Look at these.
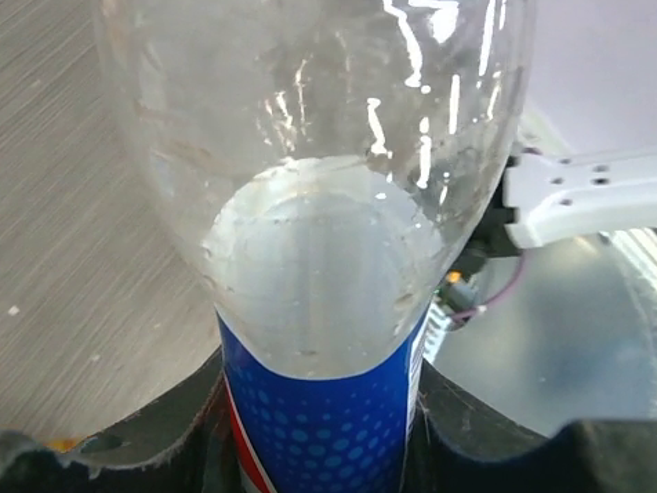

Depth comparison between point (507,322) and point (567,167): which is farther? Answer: The farther one is point (507,322).
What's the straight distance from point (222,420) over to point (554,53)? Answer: Roughly 69.2 cm in a straight line.
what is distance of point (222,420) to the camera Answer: Depth: 9.1 cm.
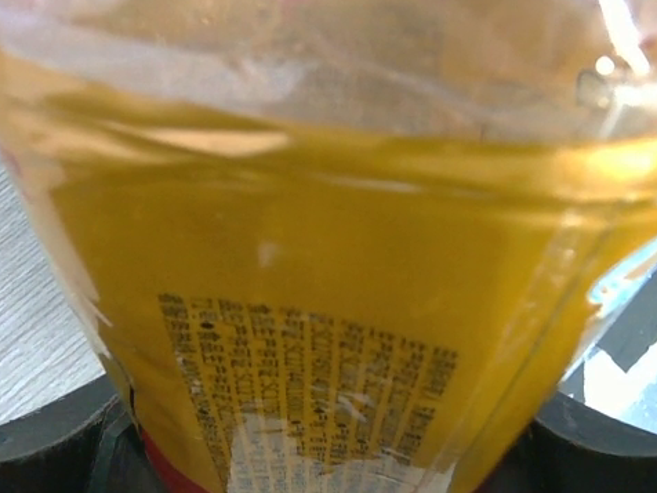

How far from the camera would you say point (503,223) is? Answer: About 4.9 cm from the camera.
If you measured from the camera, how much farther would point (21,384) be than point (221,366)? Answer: Something like 19.0 cm.
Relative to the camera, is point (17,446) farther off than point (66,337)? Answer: no
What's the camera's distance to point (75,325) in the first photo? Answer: It's about 38.1 cm away.
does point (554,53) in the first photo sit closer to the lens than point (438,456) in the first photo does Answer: no
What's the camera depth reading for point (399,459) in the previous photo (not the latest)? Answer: It's 8.9 cm away.
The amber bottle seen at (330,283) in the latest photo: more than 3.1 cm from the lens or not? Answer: yes
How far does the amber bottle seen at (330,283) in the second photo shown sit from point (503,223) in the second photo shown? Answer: Roughly 1.7 cm.
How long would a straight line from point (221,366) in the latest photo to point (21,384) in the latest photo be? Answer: My estimate is 23.7 cm.
